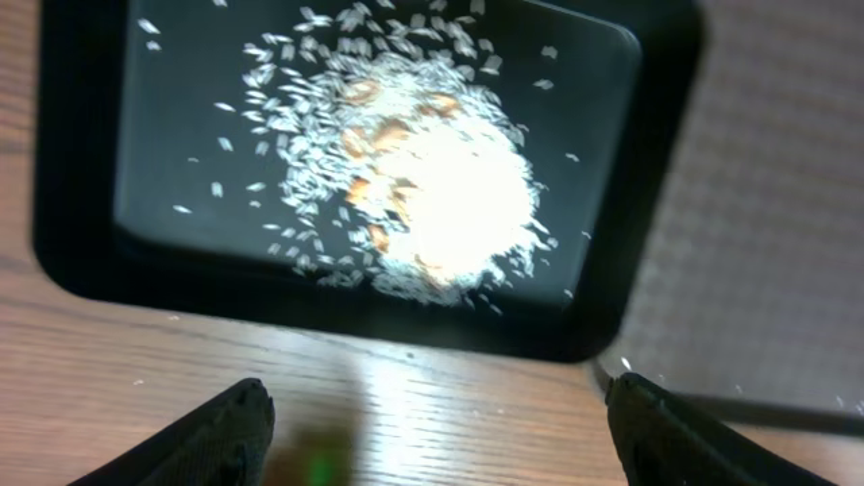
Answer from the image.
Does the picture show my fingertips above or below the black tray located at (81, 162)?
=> Below
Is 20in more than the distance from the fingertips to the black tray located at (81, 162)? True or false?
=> True
